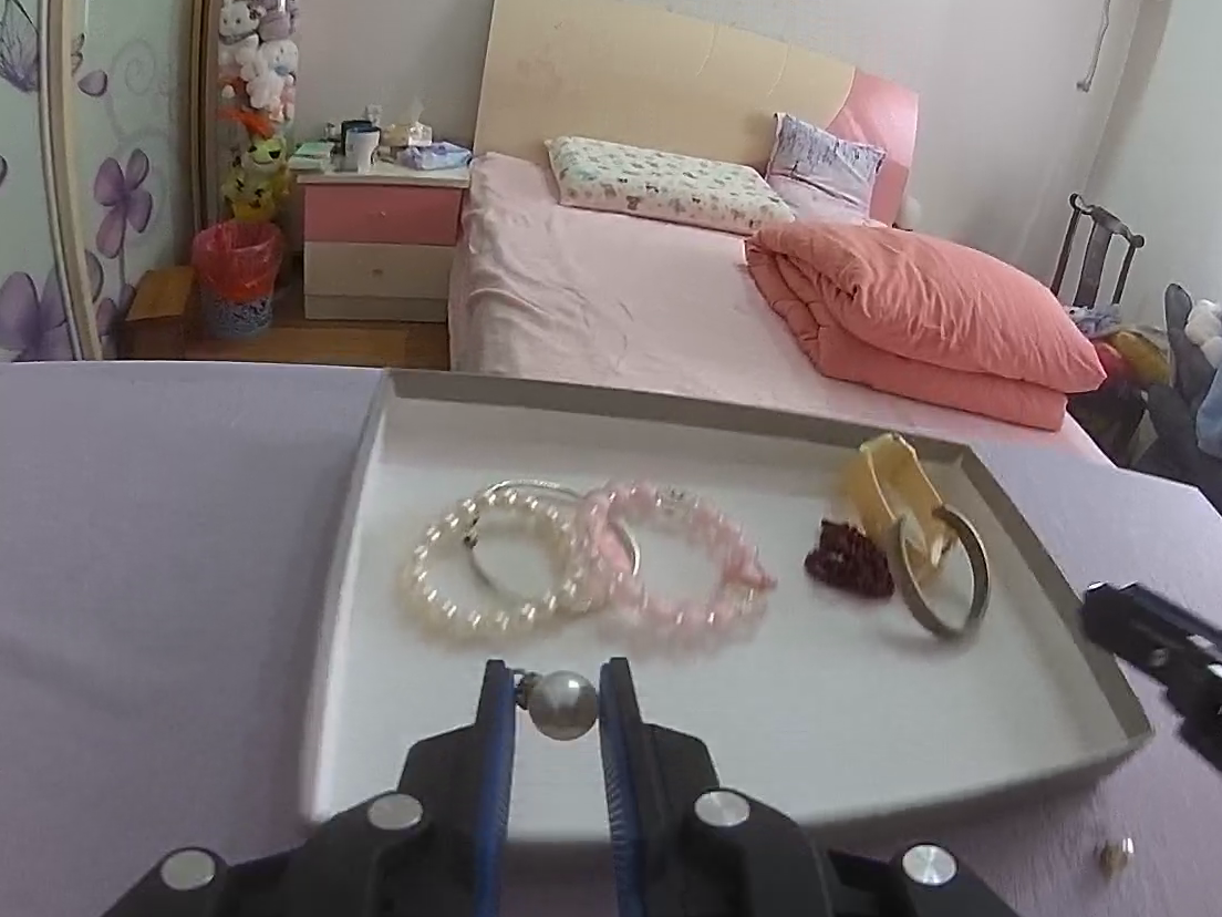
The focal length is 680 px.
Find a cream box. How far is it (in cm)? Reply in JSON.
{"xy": [893, 486], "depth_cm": 32.5}
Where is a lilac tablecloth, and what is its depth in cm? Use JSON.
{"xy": [8, 569], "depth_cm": 21.0}
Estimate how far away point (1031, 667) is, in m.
0.263
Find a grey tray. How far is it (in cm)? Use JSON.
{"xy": [1104, 680], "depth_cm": 23.1}
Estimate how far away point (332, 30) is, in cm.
155.3
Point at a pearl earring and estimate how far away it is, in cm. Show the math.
Location: (563, 704)
Opposite edges: (558, 671), (558, 740)
Apparent size = 740 - 671 = 69 px
True size ≈ 1.3 cm
Depth = focal length × true size / apparent size = 680 × 1.3 / 69 = 12.8 cm
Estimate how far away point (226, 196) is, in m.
1.686
